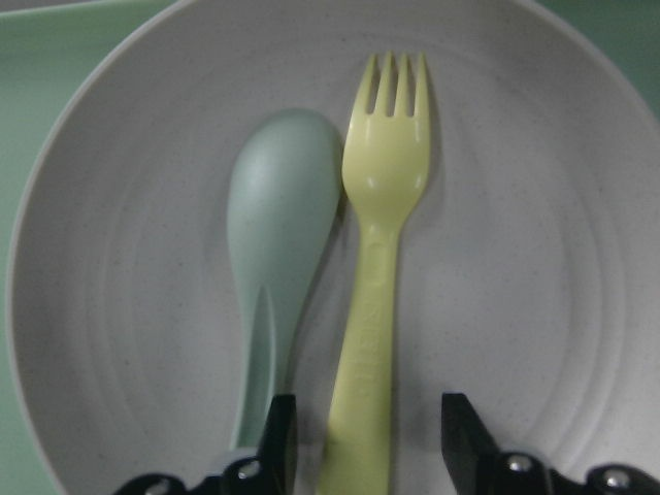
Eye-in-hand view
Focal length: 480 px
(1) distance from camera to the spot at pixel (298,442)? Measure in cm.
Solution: 15.5 cm
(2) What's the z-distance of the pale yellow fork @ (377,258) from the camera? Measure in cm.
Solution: 15.0 cm
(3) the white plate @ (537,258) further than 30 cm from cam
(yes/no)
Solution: No
